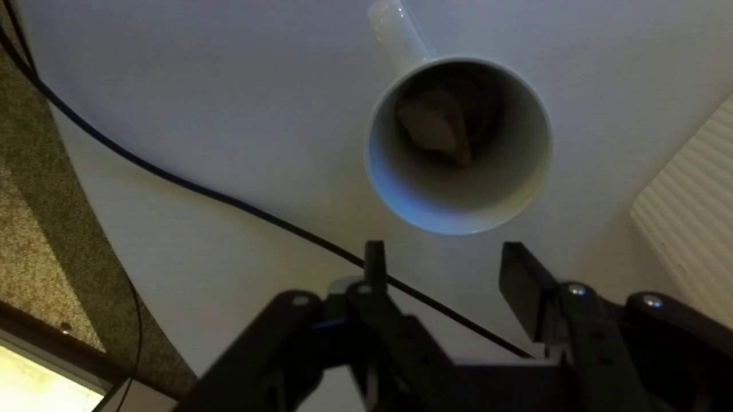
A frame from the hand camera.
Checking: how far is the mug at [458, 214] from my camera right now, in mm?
206 millimetres
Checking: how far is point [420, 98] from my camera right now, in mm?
252 millimetres
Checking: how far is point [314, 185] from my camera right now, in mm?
320 millimetres
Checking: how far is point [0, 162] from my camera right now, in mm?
1281 millimetres
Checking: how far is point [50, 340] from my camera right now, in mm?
1553 millimetres
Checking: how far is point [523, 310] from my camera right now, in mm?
146 millimetres
